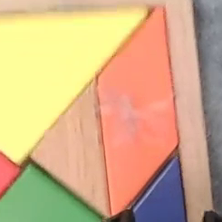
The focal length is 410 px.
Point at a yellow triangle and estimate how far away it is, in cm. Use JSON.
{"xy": [7, 63], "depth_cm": 14.3}
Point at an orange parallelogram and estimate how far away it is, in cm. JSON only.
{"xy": [139, 118], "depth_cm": 14.7}
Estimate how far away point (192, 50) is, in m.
0.15
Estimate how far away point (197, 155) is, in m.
0.15
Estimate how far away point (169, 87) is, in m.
0.15
